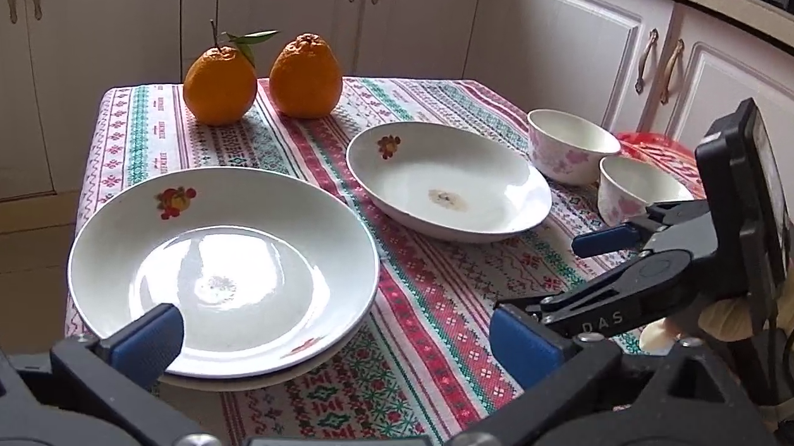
### Along the viewing direction, how far away is the orange fruit @ (305,79)? Roughly is fine.
486 millimeters.

### How far from the white bowl @ (445,181) is the orange fruit @ (305,79)? Roughly is fine.
180 millimeters.

### Planning a pinch grasp on the orange fruit @ (305,79): how wide is it? Roughly is fine.
79 millimeters.

### From the camera, how far is the white bowl @ (445,181)? Roughly is fine.
444 millimeters.

